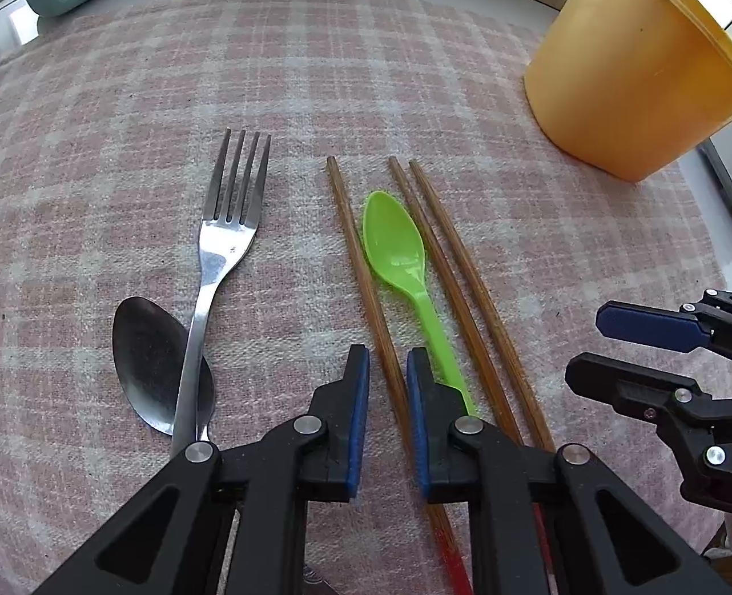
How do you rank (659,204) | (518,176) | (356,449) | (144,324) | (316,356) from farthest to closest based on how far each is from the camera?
(659,204)
(518,176)
(316,356)
(144,324)
(356,449)

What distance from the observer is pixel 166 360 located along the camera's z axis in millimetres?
106

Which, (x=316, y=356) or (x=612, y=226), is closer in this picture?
(x=316, y=356)

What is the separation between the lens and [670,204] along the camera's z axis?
8.67 inches

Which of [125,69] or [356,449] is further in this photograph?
[125,69]

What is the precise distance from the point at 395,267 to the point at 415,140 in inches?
2.95

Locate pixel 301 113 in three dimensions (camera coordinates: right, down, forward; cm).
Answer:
(-3.3, -9.1, 15.6)

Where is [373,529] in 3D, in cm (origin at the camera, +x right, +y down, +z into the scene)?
(0.2, 8.8, 11.2)

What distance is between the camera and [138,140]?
133 millimetres

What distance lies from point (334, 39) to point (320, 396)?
0.680ft

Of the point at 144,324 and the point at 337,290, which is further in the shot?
the point at 337,290

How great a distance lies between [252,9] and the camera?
0.175m

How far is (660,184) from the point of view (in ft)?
0.736

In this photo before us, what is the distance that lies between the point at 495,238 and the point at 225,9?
238 millimetres

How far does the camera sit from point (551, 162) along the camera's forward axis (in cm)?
18.7

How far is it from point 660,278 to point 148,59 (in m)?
0.371

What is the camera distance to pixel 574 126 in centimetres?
17.2

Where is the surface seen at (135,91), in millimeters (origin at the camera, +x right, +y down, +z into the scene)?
(-132, -110, 139)

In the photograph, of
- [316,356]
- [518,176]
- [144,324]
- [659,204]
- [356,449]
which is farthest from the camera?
[659,204]

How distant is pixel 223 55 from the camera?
0.517ft

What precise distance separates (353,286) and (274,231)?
0.127 feet

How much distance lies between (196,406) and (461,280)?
117 millimetres

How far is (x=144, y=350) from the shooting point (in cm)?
10.3
